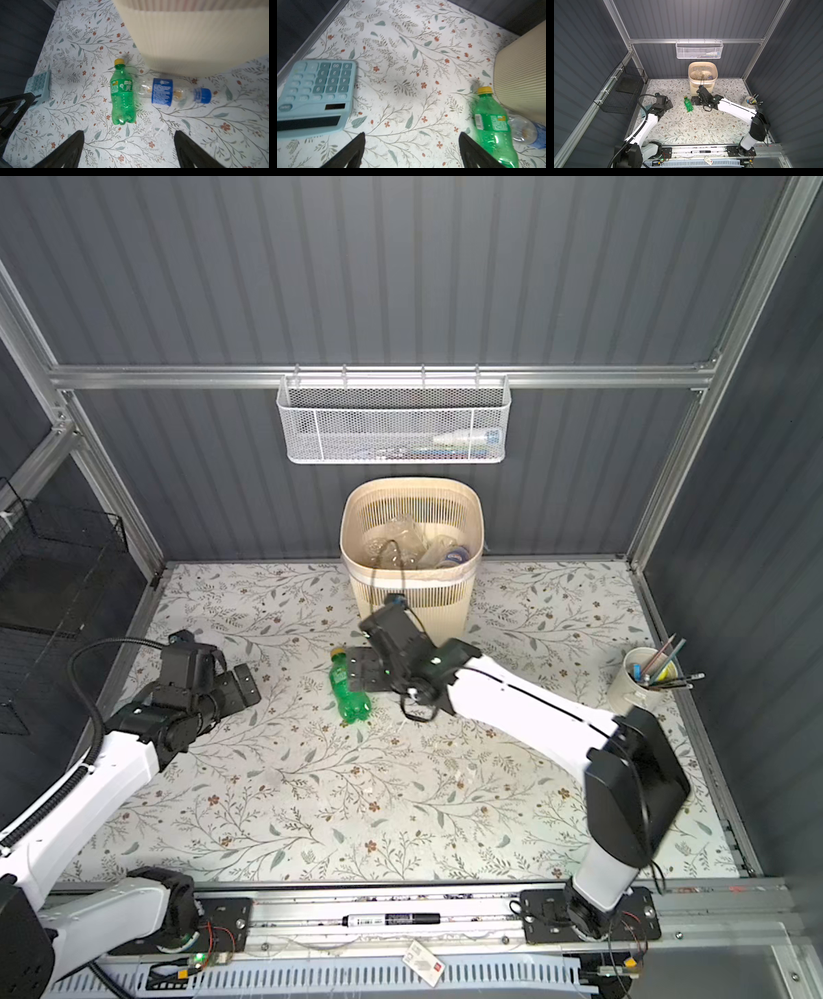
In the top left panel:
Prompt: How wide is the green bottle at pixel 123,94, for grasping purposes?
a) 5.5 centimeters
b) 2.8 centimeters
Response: a

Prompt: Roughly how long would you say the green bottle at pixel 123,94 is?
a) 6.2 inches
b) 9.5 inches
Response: a

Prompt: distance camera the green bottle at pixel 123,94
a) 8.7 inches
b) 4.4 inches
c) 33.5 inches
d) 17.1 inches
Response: a

